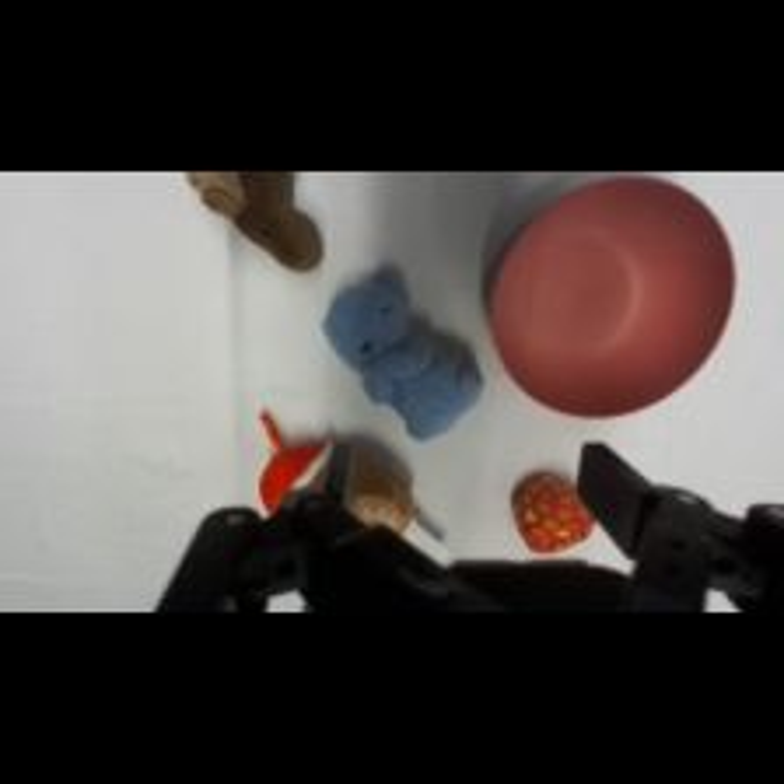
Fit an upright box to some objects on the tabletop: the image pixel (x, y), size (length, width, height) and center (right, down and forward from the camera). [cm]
brown plush toy: [271, 218], [8.0, 4.9, 5.0], [-8.6, -13.1, 33.6] cm
blue teddy bear: [432, 390], [14.2, 7.5, 6.5], [1.1, -2.9, 35.6] cm
red bowl: [614, 295], [16.9, 16.4, 6.0], [16.7, -7.0, 34.4] cm

